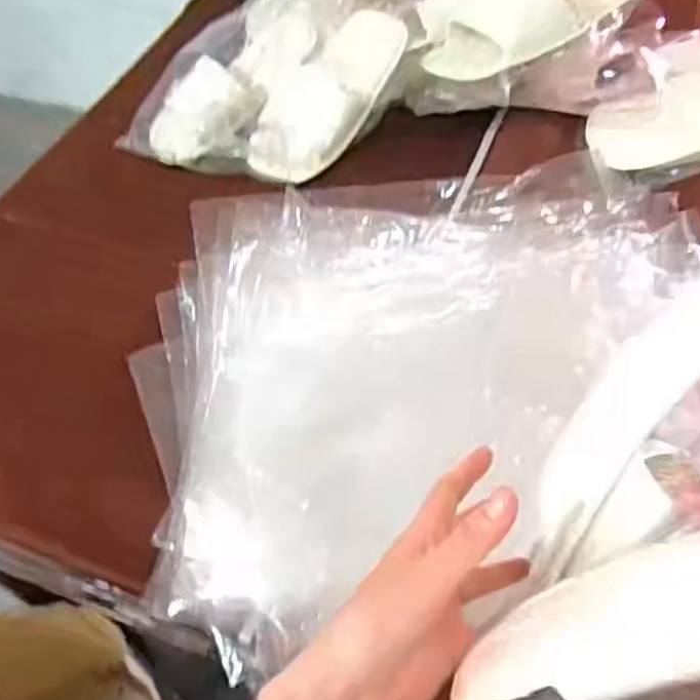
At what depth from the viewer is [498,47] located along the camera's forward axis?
74.2cm

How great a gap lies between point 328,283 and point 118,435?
366 mm

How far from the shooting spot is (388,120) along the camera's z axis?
804mm

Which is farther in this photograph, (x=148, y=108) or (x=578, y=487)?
(x=148, y=108)

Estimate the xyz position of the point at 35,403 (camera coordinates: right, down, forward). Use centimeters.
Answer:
(-32.4, 5.5, 74.9)

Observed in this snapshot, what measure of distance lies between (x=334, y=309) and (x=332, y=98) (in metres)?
0.28

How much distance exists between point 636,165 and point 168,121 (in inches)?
19.05

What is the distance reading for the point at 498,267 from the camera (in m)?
0.60

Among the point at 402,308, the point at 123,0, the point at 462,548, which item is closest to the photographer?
the point at 462,548

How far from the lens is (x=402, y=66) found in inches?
31.20

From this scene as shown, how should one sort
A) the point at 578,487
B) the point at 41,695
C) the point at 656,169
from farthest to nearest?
the point at 41,695 > the point at 656,169 > the point at 578,487

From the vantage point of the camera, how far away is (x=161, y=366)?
0.63 meters

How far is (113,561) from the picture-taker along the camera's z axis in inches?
31.82

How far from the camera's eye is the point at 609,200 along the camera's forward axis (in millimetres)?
637

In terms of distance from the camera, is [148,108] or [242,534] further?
[148,108]

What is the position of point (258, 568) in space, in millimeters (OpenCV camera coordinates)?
(-63, 149, 497)

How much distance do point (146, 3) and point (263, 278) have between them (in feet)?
6.70

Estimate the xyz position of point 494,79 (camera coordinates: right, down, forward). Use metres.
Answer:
(0.149, -0.280, 0.743)

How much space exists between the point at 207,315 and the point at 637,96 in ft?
1.59

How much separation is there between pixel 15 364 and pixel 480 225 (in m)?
0.47

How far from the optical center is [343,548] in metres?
0.51

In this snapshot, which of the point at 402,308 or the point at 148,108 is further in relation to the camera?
the point at 148,108

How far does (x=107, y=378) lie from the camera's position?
795mm
